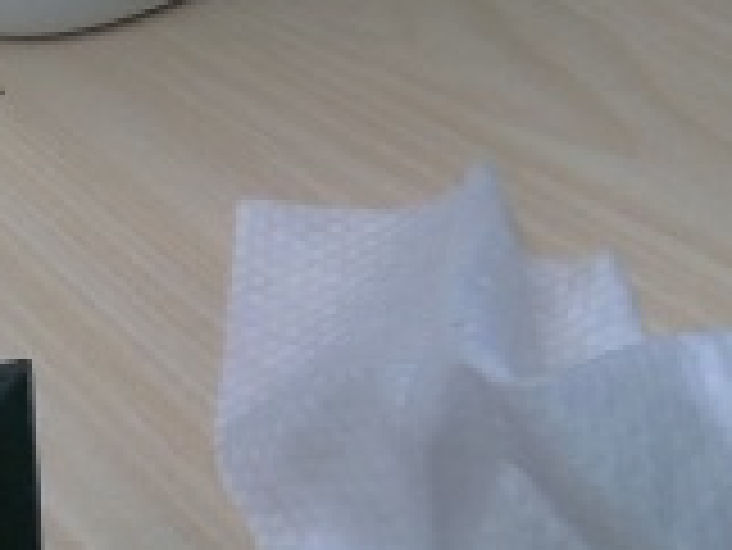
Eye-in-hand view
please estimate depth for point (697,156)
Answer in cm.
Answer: 20.2 cm
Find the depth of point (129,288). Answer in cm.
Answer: 18.3 cm
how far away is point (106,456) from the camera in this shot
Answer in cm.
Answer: 16.0 cm
